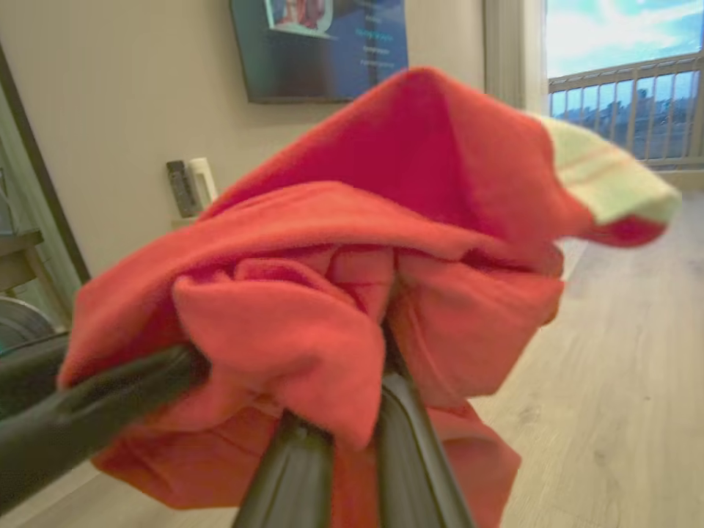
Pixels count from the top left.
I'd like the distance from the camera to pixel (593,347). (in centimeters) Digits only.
110.3
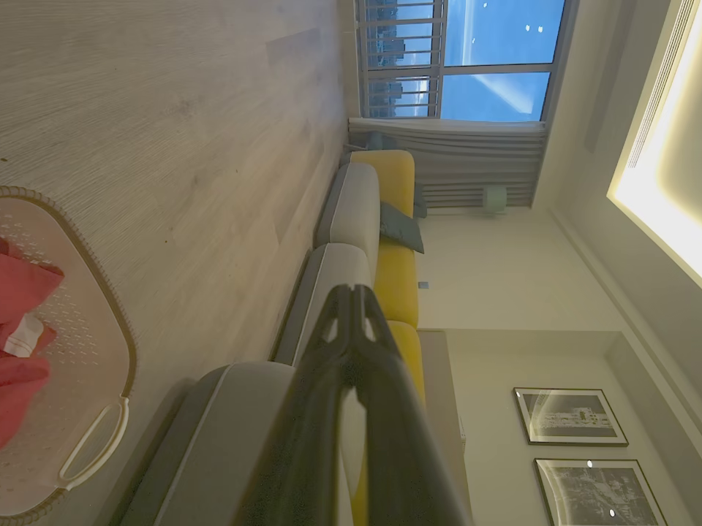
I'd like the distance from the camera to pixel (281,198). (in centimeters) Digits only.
162.0
